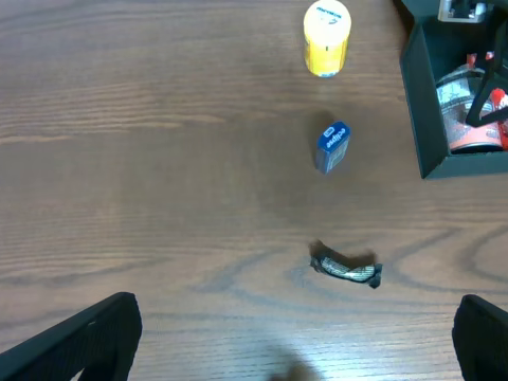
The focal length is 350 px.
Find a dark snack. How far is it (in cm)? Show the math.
Pixel: (358, 269)
Edge pixels: (310, 253), (379, 272)
Apparent span = √((379 − 310)² + (272 − 253)²) = 72 px
True span ≈ 8.5 cm
Depth = focal length × true span / apparent span = 350 × 8.5 / 72 = 41.3 cm
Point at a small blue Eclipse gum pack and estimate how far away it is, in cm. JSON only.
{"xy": [334, 139], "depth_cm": 37.8}
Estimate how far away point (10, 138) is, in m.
0.482
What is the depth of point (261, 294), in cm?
41.0
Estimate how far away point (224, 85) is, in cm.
49.2
